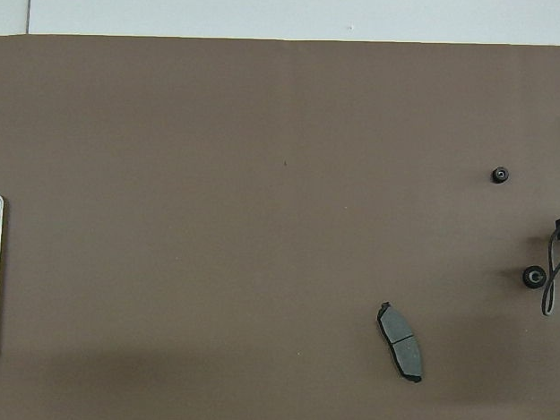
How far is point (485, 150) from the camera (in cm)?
90.8
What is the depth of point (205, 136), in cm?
90.8
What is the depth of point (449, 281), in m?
0.89
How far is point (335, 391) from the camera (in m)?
0.86
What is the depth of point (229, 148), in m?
0.90
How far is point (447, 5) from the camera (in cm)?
94.3
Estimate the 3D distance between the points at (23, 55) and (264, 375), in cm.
60.0
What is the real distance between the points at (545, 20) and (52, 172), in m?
0.78
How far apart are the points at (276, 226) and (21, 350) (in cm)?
39.8
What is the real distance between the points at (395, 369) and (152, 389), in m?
0.34
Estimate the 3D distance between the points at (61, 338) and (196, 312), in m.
0.19
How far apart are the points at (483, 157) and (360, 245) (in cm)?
22.7
